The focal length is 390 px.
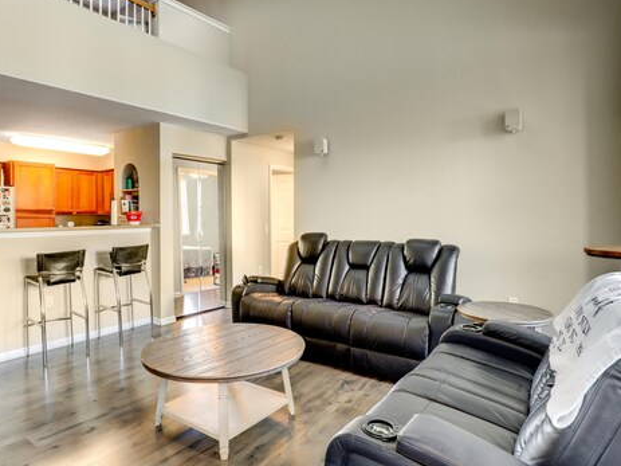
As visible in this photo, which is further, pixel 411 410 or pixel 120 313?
pixel 120 313

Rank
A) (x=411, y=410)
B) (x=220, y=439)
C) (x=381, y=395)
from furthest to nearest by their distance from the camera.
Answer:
(x=381, y=395)
(x=220, y=439)
(x=411, y=410)

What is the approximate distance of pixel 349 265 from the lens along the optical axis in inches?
159

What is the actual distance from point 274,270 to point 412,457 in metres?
5.79

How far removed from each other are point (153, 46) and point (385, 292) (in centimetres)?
356

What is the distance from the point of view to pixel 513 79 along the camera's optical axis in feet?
12.4

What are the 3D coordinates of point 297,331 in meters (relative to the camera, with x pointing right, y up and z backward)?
(-0.13, -0.89, -3.62)

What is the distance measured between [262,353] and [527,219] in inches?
111

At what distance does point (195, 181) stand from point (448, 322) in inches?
150

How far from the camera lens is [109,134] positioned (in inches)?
213

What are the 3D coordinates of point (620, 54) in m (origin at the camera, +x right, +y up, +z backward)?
(2.59, 1.50, -3.36)

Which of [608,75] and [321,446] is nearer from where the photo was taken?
[321,446]

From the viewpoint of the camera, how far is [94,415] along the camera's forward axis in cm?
262

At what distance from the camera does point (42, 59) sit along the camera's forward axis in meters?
3.21

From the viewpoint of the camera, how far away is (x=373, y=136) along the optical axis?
4523mm

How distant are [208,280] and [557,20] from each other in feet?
16.4

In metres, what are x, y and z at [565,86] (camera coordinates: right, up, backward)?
(2.28, 1.32, -3.58)

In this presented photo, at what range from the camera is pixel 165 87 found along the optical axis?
425 cm

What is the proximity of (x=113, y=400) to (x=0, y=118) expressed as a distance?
3.70 m

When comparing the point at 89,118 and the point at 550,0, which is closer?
the point at 550,0

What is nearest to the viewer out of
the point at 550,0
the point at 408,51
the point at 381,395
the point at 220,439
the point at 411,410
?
the point at 411,410

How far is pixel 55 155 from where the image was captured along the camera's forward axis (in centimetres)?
676

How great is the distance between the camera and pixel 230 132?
5379 mm
